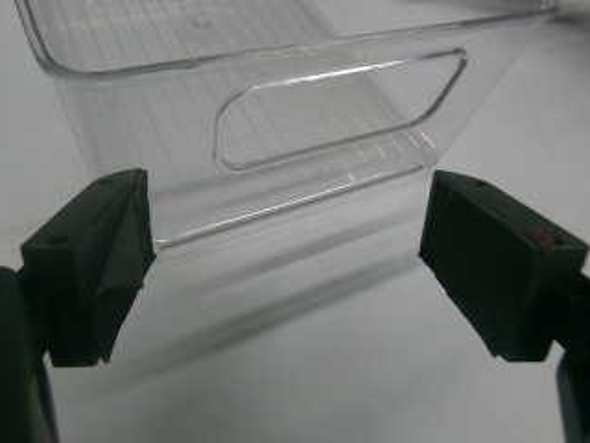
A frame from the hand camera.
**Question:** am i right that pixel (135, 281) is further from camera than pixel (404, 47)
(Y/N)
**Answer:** N

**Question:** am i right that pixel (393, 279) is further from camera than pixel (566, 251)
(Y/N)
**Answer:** Y

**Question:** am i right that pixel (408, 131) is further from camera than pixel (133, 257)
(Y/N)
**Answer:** Y

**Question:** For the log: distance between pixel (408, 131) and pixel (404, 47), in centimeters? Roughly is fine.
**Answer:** Around 6 cm

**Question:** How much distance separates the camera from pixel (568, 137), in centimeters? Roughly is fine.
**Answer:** Around 24 cm

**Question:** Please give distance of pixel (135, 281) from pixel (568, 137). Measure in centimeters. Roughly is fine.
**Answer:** Around 25 cm

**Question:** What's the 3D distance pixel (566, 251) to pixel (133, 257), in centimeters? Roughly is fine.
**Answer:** Around 9 cm

